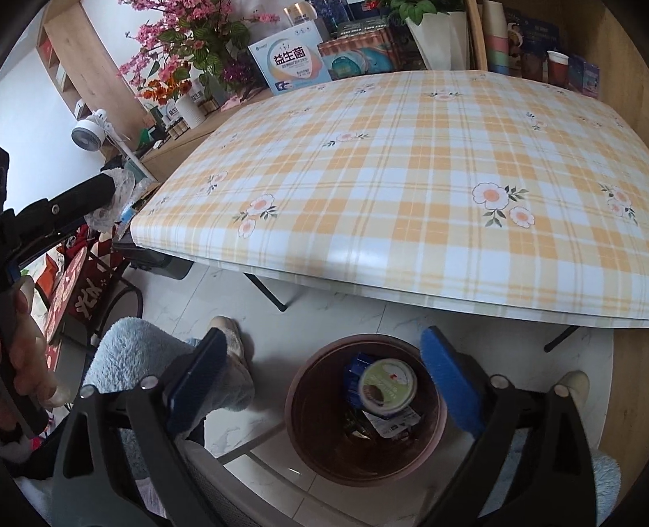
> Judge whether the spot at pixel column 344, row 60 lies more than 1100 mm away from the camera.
No
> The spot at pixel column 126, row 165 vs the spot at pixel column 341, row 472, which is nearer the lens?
spot at pixel column 341, row 472
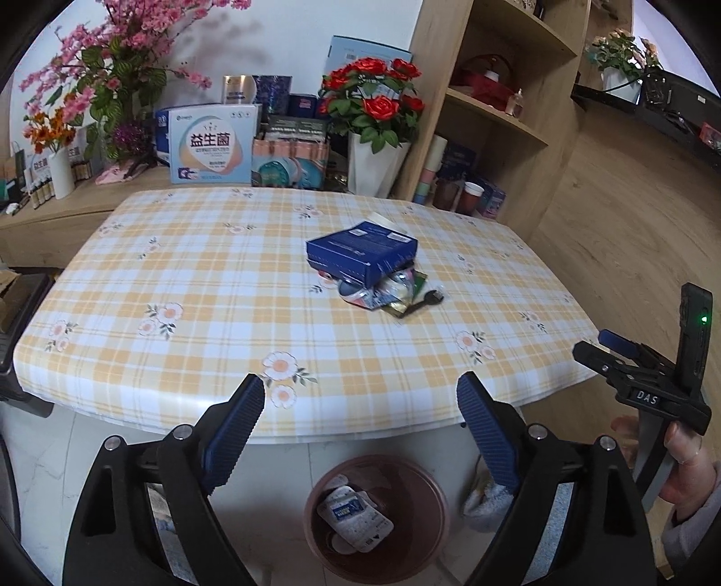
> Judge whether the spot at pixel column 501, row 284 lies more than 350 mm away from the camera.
Yes
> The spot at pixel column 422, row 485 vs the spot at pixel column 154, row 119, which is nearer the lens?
spot at pixel column 422, row 485
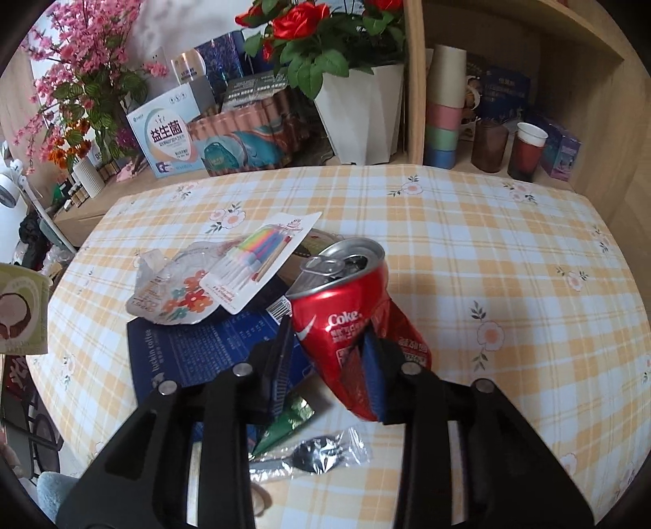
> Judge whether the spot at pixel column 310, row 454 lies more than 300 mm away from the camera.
No
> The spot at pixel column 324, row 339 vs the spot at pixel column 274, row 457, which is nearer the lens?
spot at pixel column 324, row 339
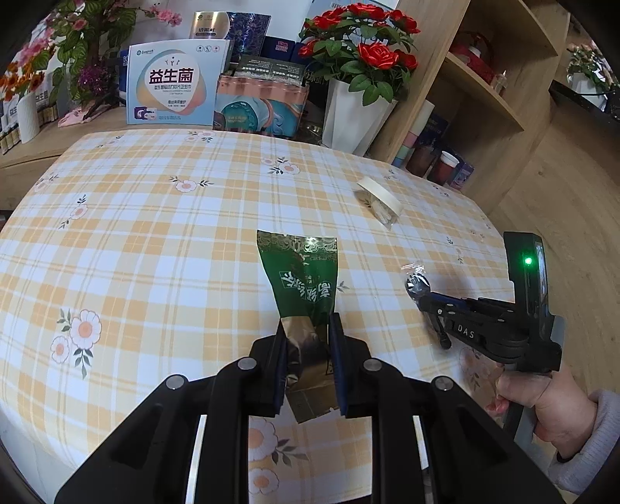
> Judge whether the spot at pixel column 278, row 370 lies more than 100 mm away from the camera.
No
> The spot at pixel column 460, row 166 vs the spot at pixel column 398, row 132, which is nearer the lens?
spot at pixel column 398, row 132
